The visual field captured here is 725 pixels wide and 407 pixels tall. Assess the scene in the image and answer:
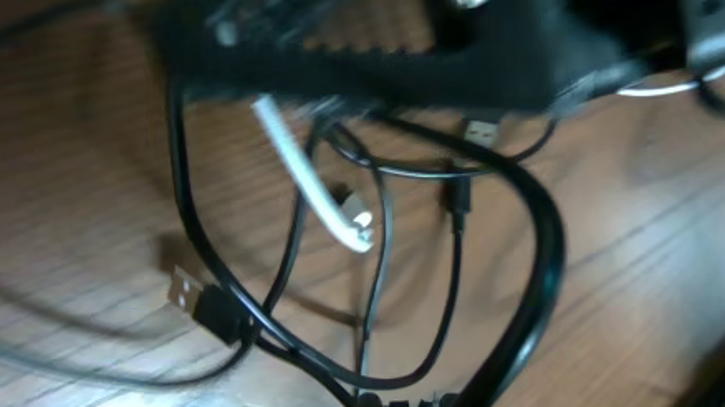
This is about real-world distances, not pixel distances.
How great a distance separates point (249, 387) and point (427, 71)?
154 mm

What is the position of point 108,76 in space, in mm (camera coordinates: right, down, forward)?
(-82, -41, 185)

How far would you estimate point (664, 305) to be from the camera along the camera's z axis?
334 mm

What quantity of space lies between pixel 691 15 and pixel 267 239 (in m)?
0.162

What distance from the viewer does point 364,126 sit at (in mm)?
230

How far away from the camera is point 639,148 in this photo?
323 millimetres

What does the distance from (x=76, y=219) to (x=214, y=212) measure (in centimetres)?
4.3

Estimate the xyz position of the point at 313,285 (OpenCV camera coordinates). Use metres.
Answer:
(-0.019, 0.033, 0.217)

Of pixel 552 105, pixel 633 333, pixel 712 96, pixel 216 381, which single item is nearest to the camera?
pixel 552 105

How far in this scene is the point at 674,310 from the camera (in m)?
0.339

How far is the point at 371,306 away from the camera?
0.752ft

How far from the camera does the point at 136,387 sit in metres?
0.186

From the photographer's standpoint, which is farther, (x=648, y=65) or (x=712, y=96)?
(x=712, y=96)

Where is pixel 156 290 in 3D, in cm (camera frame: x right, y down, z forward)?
(-7.0, 3.0, 19.0)

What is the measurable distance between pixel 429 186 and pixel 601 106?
0.134 meters

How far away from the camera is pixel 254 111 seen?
208 mm

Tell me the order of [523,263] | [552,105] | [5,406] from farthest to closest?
[523,263]
[5,406]
[552,105]

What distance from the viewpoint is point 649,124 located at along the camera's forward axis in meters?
0.328

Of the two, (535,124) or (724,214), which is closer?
(535,124)

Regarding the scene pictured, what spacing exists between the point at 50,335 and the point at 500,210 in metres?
0.194

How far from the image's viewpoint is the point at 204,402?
0.196m

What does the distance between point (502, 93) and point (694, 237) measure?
0.339 metres

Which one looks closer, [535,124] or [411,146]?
[411,146]
